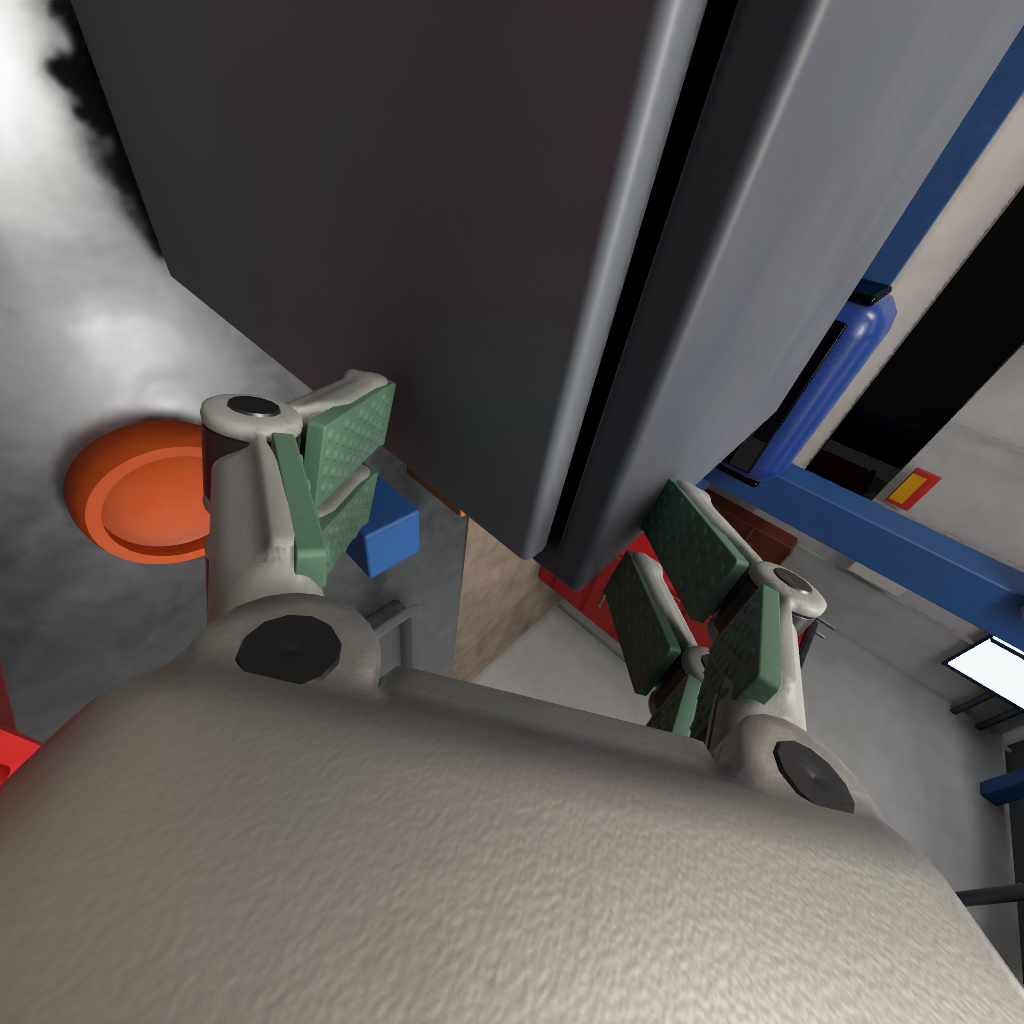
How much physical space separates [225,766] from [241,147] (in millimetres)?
189

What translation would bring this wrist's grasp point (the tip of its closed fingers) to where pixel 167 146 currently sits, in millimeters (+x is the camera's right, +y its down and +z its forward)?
(-150, -159, 47)

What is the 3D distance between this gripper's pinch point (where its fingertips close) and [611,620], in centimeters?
362.4

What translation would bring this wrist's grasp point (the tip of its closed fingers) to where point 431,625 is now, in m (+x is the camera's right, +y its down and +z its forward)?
(-0.169, 0.238, 0.721)

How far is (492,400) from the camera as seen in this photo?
102 mm

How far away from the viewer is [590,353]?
0.270ft

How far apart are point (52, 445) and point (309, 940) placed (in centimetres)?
39.8

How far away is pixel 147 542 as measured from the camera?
333 millimetres

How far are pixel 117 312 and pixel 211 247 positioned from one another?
136 millimetres

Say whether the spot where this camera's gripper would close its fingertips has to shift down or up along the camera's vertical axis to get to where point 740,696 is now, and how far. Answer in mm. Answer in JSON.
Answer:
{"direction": "down", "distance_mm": 28}

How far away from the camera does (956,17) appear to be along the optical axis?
8.8 cm

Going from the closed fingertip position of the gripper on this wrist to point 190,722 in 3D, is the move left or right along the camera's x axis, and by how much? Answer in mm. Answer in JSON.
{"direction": "left", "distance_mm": 22}

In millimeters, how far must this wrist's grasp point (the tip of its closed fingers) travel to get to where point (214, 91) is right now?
168

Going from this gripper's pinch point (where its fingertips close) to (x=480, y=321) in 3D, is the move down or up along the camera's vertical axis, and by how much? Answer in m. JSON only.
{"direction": "up", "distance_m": 0.044}

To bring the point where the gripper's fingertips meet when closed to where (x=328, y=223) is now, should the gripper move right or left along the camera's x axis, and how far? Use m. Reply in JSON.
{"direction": "left", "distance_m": 0.054}

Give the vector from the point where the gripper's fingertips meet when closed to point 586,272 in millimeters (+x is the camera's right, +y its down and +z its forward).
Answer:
(13, -43, -57)

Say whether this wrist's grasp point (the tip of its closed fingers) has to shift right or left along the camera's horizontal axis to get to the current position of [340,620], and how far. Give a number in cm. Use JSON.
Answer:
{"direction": "left", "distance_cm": 1.7}

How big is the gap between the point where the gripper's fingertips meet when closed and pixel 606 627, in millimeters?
3715

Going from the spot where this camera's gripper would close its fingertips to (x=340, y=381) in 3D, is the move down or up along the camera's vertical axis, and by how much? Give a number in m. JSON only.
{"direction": "up", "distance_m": 0.034}

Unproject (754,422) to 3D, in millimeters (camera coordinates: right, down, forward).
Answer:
(126, -47, 210)
